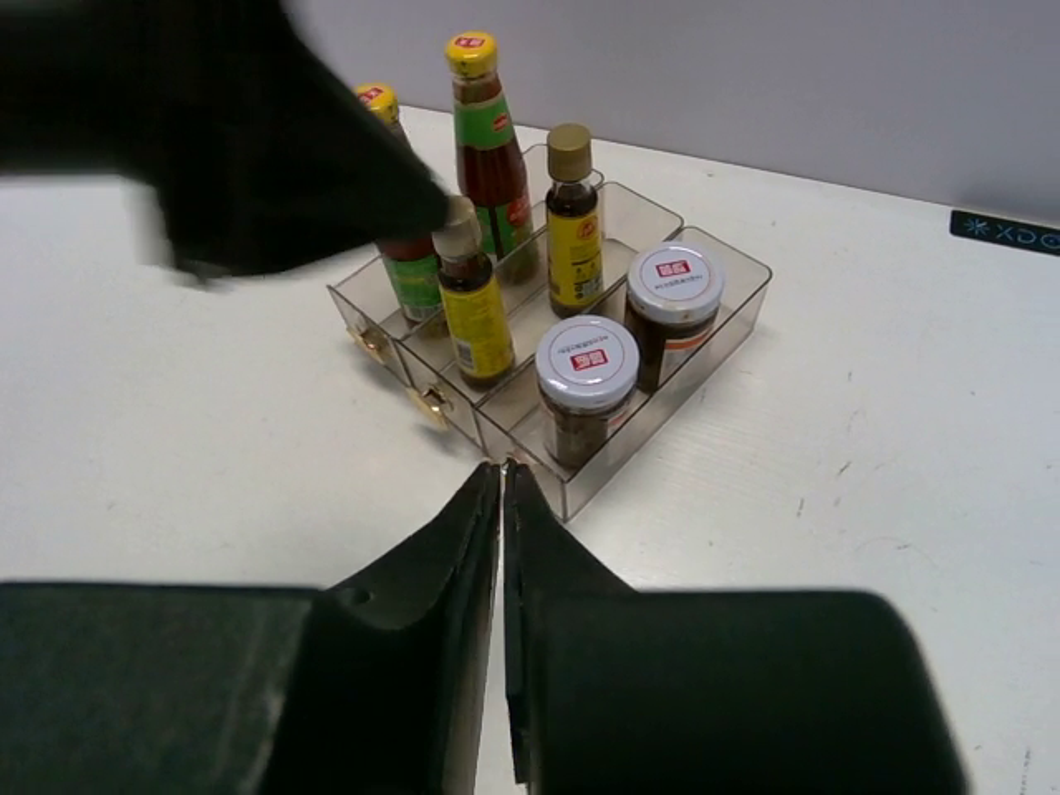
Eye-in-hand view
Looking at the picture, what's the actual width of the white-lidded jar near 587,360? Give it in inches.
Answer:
About 2.1 in.
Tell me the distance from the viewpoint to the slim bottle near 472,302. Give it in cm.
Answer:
About 41.9 cm.
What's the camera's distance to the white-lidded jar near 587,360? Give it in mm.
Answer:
About 383 mm.
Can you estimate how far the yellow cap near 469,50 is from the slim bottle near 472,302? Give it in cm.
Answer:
About 15.4 cm.
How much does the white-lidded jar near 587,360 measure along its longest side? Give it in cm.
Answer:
About 8.3 cm.
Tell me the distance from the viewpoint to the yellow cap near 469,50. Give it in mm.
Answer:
About 398 mm.
